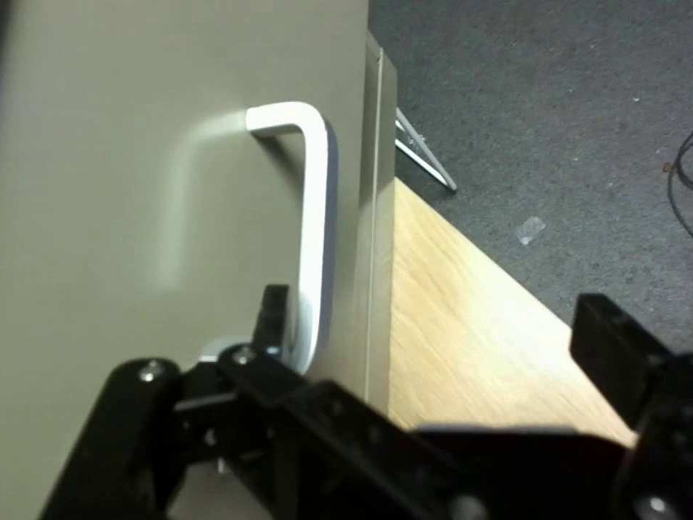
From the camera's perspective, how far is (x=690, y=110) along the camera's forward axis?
45.79 inches

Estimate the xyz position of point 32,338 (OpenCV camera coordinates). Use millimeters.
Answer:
(-77, 19, 126)

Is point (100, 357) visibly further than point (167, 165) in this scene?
No

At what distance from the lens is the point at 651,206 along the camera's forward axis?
1147 mm

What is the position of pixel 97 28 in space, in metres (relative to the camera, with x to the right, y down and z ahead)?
(-0.071, -0.067, 0.149)

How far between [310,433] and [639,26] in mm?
1456

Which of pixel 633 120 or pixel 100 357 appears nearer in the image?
pixel 100 357

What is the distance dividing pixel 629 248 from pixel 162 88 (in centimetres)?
117.8

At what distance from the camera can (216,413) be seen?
0.367 ft

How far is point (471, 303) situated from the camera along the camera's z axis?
0.369m

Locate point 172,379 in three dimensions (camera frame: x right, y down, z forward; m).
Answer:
(-0.035, 0.024, 0.106)

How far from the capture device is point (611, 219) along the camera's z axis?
1170 millimetres

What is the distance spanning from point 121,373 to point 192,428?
19 millimetres

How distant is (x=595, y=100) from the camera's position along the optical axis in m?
1.243

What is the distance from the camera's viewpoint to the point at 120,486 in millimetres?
78

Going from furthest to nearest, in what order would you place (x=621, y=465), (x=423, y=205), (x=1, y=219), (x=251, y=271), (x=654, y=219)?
(x=654, y=219) > (x=423, y=205) > (x=251, y=271) > (x=1, y=219) > (x=621, y=465)

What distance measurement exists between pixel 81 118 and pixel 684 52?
54.78 inches

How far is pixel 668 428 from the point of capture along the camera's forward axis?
9.0 centimetres

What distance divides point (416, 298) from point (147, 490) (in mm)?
315

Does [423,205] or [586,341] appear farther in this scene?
[423,205]

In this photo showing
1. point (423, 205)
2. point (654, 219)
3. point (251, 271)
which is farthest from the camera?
point (654, 219)

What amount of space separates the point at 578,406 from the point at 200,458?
27.6cm

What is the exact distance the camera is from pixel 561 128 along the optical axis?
4.126ft
